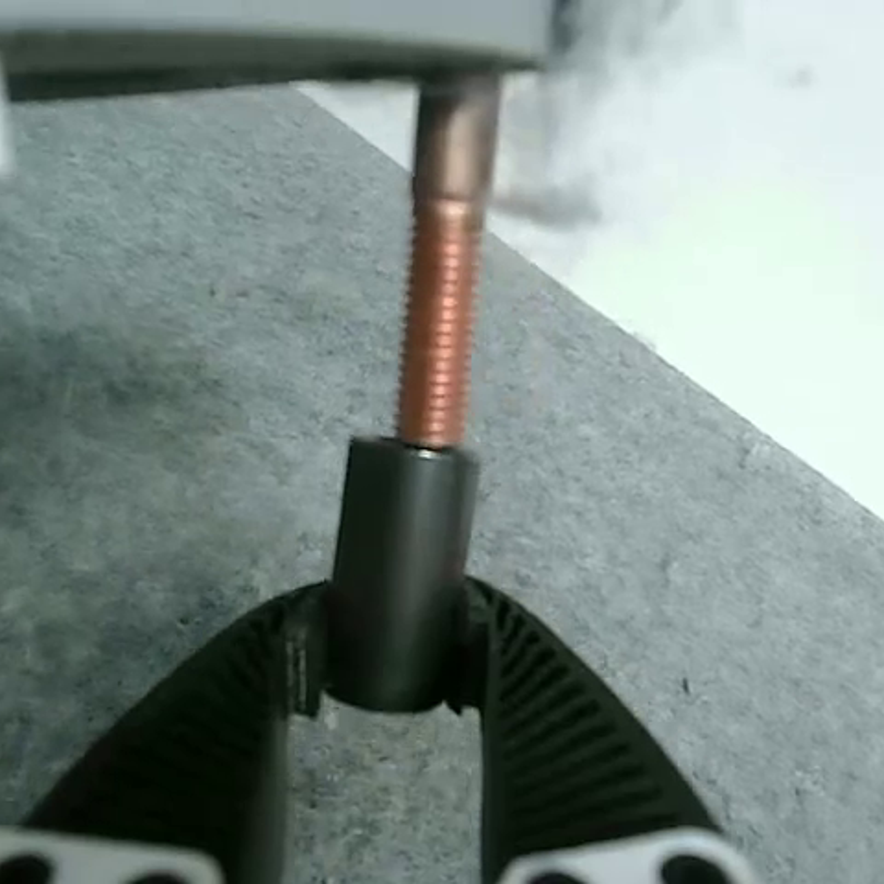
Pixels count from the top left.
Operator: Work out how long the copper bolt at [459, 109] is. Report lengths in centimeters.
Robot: 5.0 centimeters.
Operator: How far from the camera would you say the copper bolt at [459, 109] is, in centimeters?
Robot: 11.4 centimeters.
